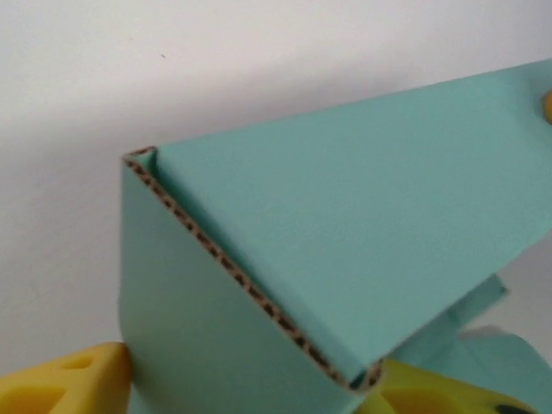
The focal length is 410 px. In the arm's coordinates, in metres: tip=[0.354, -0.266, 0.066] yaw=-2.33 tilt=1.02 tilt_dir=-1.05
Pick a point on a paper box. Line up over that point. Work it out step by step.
Paper box: at (340, 243)
Going straight down, the gripper lands at: (231, 363)
Gap right in the image: about -0.005 m, after correcting for the viewing angle (in raw pixels, the point is right of the landing spot)
Gap up in the image: about 0.010 m
Image right, in the arm's axes = (cos(yaw), sin(yaw)) = (cos(-2.33), sin(-2.33)) = (-0.688, -0.725)
Image up, in the arm's axes = (-sin(yaw), cos(yaw)) = (0.725, -0.688)
Move = gap right * image right + gap up * image up = -0.005 * (-0.688, -0.725) + 0.010 * (0.725, -0.688) = (0.011, -0.003) m
Target = tip + move = (0.354, -0.266) + (0.011, -0.003) = (0.365, -0.269) m
Length of the move = sqrt(0.011^2 + (-0.003)^2) = 0.011 m
Lined up before the move (within 0.02 m)? 0.011 < 0.02, so yes
